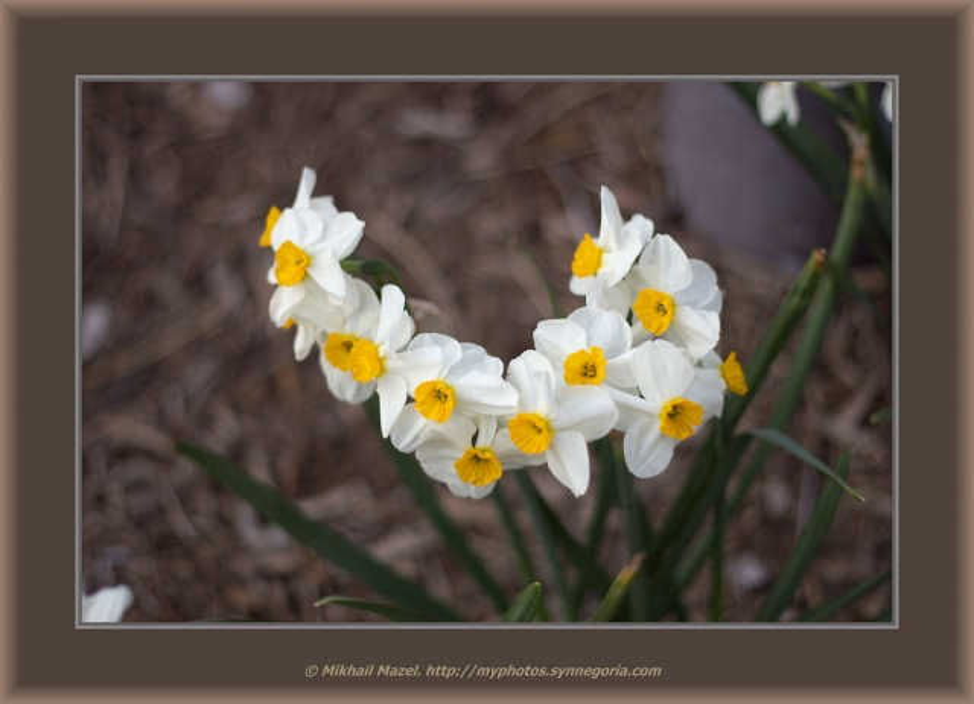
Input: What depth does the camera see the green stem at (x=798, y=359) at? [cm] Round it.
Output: Approx. 50 cm.
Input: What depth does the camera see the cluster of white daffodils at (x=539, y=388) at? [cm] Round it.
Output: Approx. 41 cm.
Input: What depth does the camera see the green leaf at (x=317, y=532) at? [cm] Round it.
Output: Approx. 49 cm.
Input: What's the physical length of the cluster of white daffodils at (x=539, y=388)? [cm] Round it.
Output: Approx. 15 cm.
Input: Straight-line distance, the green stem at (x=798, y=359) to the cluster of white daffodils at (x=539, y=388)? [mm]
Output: Approx. 133 mm.
